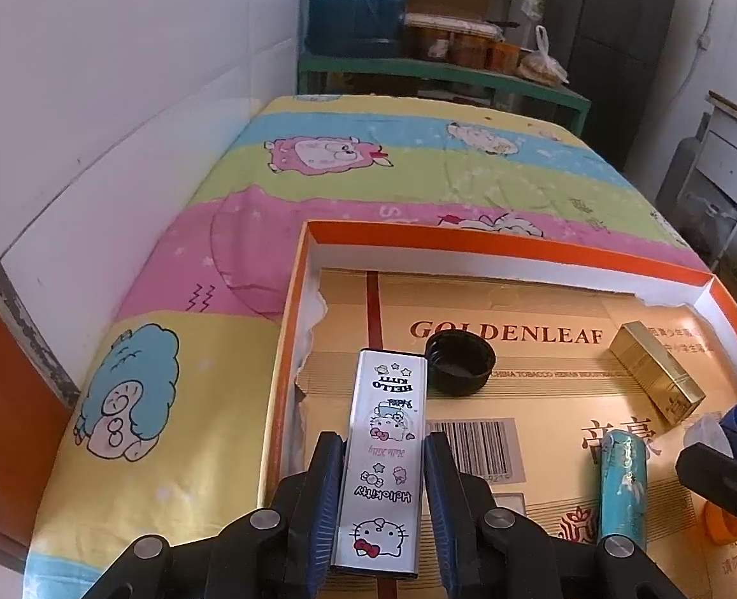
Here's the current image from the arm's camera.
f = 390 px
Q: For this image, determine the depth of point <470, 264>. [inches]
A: 8 in
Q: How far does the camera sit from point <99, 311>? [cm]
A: 18 cm
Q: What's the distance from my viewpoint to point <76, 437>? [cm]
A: 13 cm
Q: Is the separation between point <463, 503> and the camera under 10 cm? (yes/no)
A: yes
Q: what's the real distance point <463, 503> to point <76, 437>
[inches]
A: 6 in
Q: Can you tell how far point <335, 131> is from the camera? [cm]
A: 41 cm
